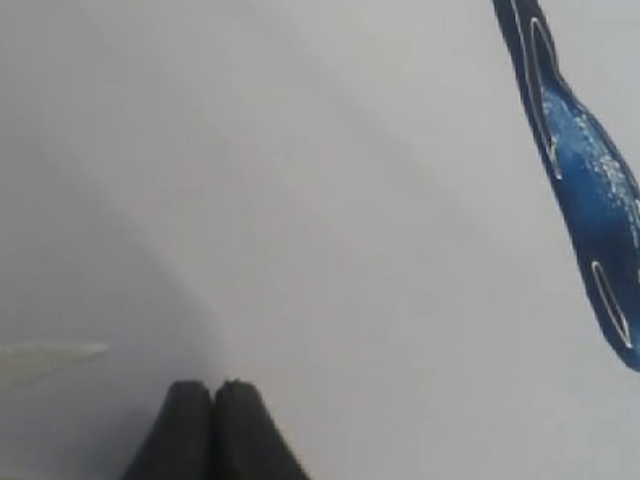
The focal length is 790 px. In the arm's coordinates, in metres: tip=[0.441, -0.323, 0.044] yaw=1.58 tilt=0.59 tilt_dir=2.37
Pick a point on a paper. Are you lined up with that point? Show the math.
Paper: pixel (214, 143)
Where the gripper would land: (172, 421)
Gap right in the picture ≈ 0.007 m
Gap up in the picture ≈ 0.048 m
Picture right, in the arm's axes = (cos(yaw), sin(yaw)) = (cos(1.58), sin(1.58)) = (-0.009, 1.000)
Picture up, in the arm's axes = (-sin(yaw), cos(yaw)) = (-1.000, -0.009)
Move = gap right · picture right + gap up · picture up = 0.007 · (-0.009, 1.000) + 0.048 · (-1.000, -0.009) = (-0.048, 0.007) m
Goal = tip + move = (0.441, -0.323) + (-0.048, 0.007) = (0.393, -0.316) m
Distance to move = √((-0.048)² + 0.007²) = 0.049 m
Lined up (within 0.02 m)? 0.049 ≥ 0.02, so no
